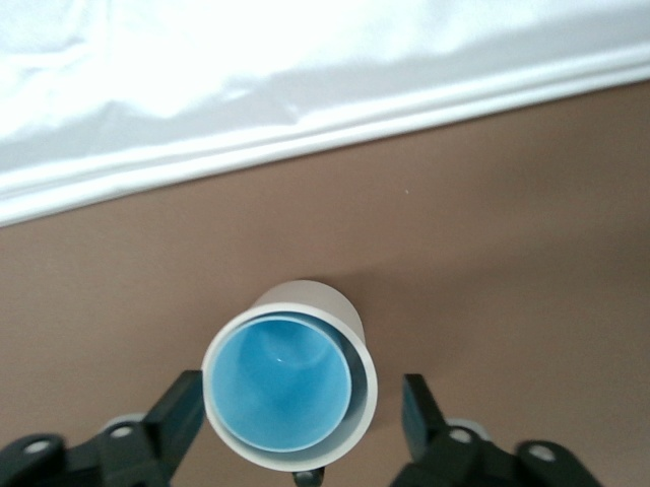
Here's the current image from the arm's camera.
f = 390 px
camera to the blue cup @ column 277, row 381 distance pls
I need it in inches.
10.5 inches
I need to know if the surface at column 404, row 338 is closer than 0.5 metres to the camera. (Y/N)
Y
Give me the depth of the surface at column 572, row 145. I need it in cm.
26.2 centimetres
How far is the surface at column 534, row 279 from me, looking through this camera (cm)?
27.4 centimetres
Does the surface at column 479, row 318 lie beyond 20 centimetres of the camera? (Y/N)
Y
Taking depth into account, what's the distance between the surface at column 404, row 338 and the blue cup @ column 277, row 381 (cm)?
9.5 centimetres
